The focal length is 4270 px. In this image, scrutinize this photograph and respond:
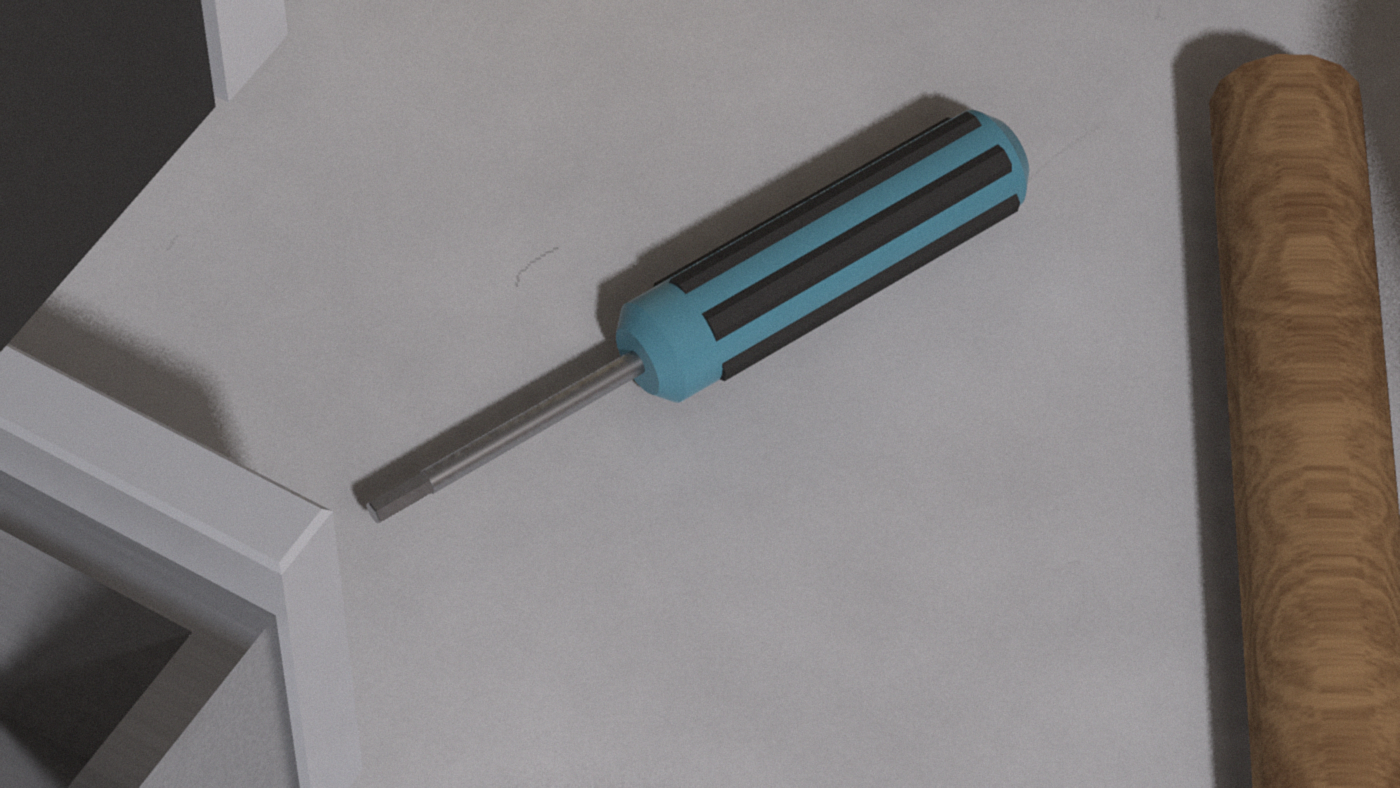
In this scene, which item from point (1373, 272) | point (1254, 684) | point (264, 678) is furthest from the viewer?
point (1373, 272)

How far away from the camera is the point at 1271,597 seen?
2.070ft

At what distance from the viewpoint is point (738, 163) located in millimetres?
707

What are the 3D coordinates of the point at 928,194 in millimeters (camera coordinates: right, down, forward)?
(36, -32, 680)

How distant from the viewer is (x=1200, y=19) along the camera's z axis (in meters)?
0.726

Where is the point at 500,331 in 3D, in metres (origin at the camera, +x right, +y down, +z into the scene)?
(-0.032, -0.010, 0.686)

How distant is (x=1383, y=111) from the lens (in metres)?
0.714

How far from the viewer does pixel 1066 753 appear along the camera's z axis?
0.640 metres

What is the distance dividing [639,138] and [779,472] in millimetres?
71

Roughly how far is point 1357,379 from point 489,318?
5.49 inches

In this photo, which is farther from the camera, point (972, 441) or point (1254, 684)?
point (972, 441)

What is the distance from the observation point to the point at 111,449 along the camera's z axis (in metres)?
0.576

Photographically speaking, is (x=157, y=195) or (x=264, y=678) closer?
(x=264, y=678)

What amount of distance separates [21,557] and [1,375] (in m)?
0.025

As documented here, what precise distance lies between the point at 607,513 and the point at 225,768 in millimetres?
102

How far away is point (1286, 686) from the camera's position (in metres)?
0.620

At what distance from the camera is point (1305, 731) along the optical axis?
614 millimetres
